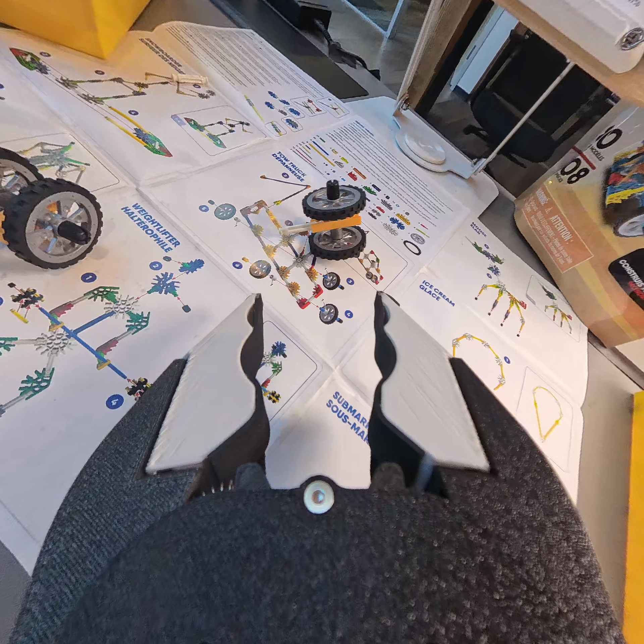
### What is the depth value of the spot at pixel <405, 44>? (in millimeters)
Estimated at 3149 mm.

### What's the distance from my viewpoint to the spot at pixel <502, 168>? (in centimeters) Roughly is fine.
It's 237 cm away.

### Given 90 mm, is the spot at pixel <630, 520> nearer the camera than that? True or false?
False.

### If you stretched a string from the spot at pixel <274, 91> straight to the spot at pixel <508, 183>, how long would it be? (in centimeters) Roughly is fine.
The distance is about 273 cm.

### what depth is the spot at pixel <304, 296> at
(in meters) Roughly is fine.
0.20 m from the camera.

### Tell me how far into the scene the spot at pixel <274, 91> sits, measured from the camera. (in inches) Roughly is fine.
I'd estimate 12 in.

